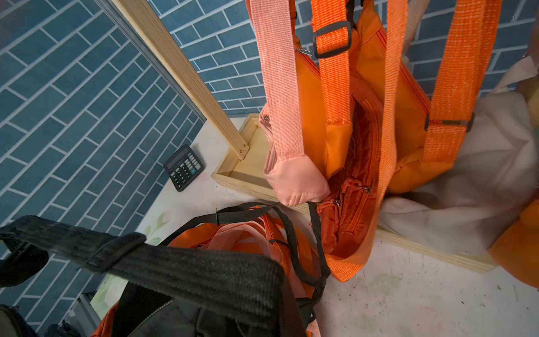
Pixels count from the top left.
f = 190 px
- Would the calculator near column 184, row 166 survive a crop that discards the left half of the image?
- no
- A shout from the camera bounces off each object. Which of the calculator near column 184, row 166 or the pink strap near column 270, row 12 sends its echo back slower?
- the calculator
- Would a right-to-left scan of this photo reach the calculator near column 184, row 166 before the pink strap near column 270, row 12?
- no
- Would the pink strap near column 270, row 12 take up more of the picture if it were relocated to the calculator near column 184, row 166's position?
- no
